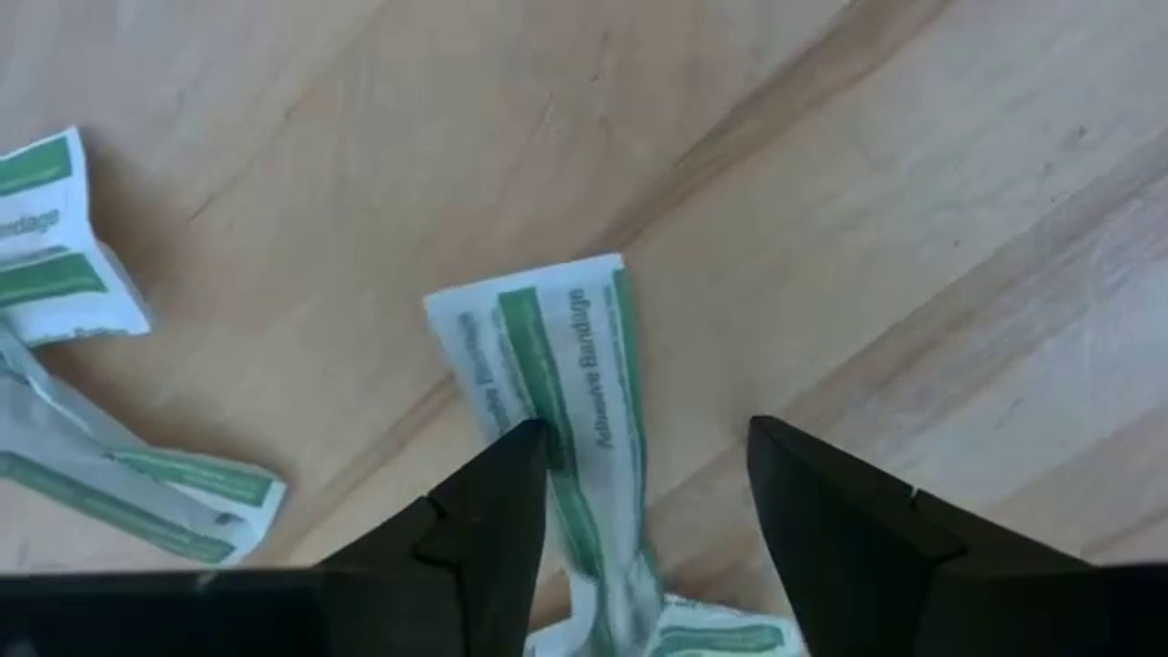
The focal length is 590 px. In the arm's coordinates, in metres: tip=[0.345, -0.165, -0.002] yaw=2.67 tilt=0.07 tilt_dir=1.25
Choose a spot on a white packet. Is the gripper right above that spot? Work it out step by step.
White packet: pixel (70, 298)
Spot straight below the gripper: (643, 437)
Error right in the picture ≈ -0.096 m
Error up in the picture ≈ 0.028 m
Picture right, in the arm's axes = (cos(yaw), sin(yaw)) = (cos(2.67), sin(2.67)) = (-0.891, 0.454)
Picture up, in the arm's axes = (-sin(yaw), cos(yaw)) = (-0.454, -0.891)
Move = error right × picture right + error up × picture up = -0.096 × (-0.891, 0.454) + 0.028 × (-0.454, -0.891) = (0.073, -0.069) m
New position = tip + move = (0.345, -0.165) + (0.073, -0.069) = (0.418, -0.234) m
Distance to move = √(0.073² + (-0.069)²) = 0.100 m
Lined up (within 0.02 m)? 0.100 ≥ 0.02, so no
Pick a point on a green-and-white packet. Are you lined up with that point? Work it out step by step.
Green-and-white packet: pixel (533, 327)
Spot straight below the gripper: (643, 437)
Error right in the picture ≈ -0.019 m
Error up in the picture ≈ 0.023 m
Picture right, in the arm's axes = (cos(yaw), sin(yaw)) = (cos(2.67), sin(2.67)) = (-0.891, 0.454)
Picture up, in the arm's axes = (-sin(yaw), cos(yaw)) = (-0.454, -0.891)
Move = error right × picture right + error up × picture up = -0.019 × (-0.891, 0.454) + 0.023 × (-0.454, -0.891) = (0.006, -0.029) m
New position = tip + move = (0.345, -0.165) + (0.006, -0.029) = (0.351, -0.194) m
Distance to move = √(0.006² + (-0.029)²) = 0.030 m
Lined up (within 0.02 m)? 0.030 ≥ 0.02, so no
